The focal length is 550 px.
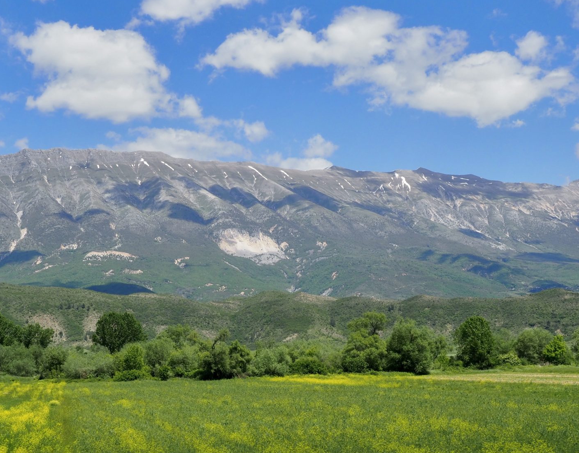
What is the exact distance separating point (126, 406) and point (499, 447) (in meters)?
36.7

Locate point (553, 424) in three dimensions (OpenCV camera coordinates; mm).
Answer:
(16239, 12474, 34711)

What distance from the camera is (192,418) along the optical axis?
4107 centimetres

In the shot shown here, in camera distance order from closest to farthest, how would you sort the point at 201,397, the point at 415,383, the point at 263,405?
the point at 263,405, the point at 201,397, the point at 415,383

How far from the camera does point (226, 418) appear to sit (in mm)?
40395

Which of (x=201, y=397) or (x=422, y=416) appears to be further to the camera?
(x=201, y=397)

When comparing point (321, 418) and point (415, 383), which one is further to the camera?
point (415, 383)

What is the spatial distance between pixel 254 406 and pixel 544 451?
28.4 metres

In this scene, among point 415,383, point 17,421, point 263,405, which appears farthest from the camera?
point 415,383

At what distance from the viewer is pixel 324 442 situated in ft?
96.9

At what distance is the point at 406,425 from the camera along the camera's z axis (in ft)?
116

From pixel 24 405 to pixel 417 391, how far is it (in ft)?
140

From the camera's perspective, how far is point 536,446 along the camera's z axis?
27.0 m

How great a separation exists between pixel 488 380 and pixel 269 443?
58948mm

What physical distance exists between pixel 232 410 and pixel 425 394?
22786 millimetres

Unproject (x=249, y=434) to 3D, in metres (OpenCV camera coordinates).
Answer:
(-2.40, 12.57, 31.94)

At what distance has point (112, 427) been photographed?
37193 mm

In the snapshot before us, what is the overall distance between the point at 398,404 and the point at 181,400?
22.3 meters

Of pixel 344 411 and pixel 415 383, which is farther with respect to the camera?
pixel 415 383

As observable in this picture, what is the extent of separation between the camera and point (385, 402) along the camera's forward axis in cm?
5026

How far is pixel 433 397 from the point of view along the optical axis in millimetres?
54999

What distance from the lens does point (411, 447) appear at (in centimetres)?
2702

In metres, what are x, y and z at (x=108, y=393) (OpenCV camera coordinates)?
(-23.97, 22.29, 69.38)
